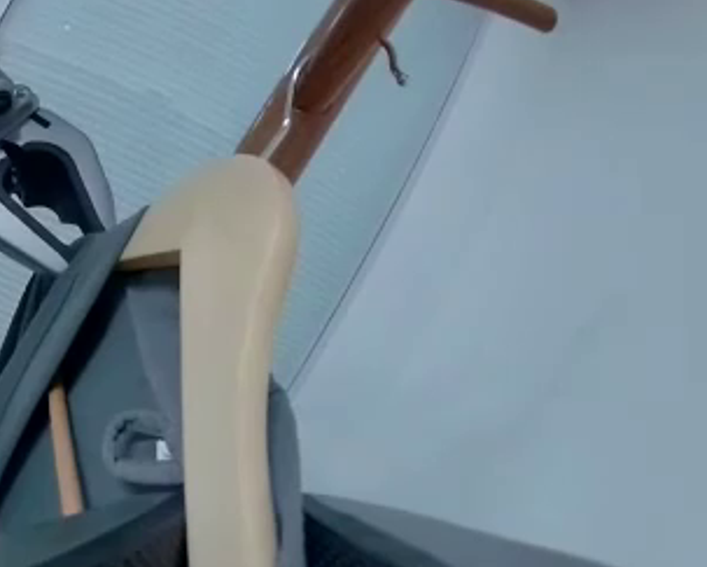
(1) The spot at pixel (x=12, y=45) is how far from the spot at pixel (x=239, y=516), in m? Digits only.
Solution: 0.797
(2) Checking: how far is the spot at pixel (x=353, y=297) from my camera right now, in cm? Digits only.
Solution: 83.8
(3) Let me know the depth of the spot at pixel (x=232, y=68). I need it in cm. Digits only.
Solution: 60.0
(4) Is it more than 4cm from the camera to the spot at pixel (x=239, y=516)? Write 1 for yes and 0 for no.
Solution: 1
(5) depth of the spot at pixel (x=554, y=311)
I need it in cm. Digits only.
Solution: 60.5
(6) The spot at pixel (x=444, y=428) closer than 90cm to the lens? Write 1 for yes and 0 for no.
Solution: 1
